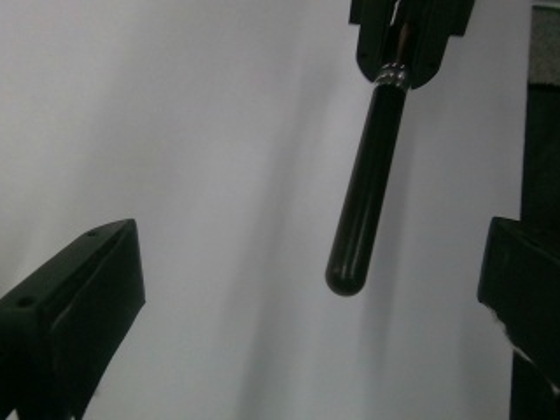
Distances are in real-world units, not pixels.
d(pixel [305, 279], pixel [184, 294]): 0.058 metres.
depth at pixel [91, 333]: 0.069 metres.
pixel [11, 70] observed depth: 0.231 metres.
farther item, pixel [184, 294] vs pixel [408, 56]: Pixel [184, 294].
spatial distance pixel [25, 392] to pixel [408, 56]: 0.142 metres.
